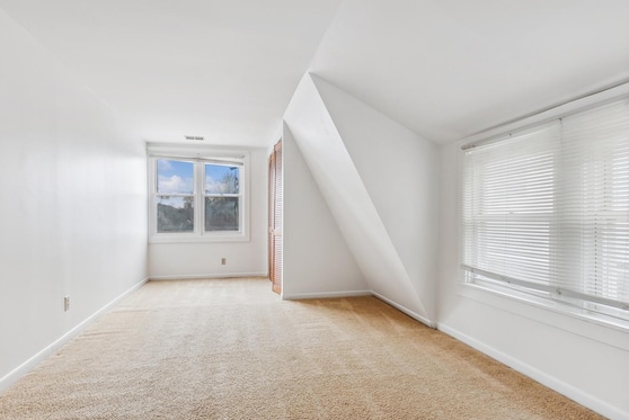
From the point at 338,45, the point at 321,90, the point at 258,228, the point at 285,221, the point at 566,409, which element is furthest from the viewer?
the point at 258,228

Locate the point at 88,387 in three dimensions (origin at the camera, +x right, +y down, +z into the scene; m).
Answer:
(-1.43, 1.12, 1.94)

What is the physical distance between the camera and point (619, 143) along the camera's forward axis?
1.76 meters

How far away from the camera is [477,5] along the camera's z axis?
1.63m

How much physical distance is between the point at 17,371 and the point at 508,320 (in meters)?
3.37

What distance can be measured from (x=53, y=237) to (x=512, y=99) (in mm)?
3495

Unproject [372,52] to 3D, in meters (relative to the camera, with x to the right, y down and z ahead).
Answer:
(0.39, -1.08, 2.24)

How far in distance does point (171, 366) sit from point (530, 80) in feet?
9.83

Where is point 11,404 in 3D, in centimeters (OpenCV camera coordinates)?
(-172, 111, 173)

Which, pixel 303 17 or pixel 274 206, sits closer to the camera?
pixel 303 17

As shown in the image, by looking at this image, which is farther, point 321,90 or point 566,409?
point 321,90

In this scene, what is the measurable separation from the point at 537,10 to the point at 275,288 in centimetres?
397

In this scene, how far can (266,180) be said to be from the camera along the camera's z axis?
5.87m

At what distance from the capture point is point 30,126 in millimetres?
2169

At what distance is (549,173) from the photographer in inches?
84.1

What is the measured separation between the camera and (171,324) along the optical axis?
3142mm

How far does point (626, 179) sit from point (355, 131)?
178 cm

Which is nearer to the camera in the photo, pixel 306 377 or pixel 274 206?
pixel 306 377

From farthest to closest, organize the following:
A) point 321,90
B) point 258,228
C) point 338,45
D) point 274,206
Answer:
1. point 258,228
2. point 274,206
3. point 321,90
4. point 338,45

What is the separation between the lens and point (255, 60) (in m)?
2.54

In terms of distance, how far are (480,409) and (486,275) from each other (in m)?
1.09

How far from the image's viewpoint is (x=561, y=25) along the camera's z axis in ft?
5.16

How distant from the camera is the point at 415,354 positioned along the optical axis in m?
2.54
